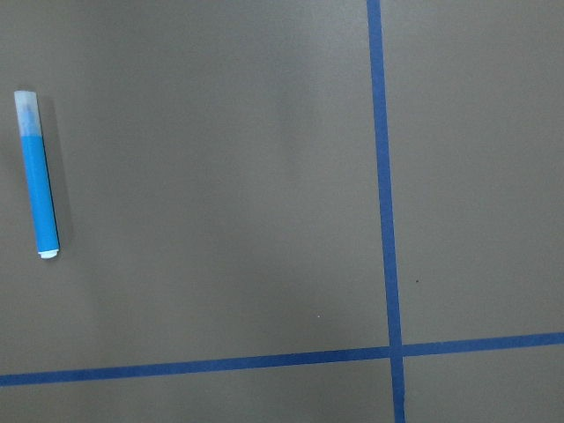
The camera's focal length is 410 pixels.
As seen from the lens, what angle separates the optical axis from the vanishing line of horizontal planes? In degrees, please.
85
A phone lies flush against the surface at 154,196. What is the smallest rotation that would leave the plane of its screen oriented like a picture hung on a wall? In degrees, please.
90
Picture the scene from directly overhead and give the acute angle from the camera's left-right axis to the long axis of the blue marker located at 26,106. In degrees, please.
83
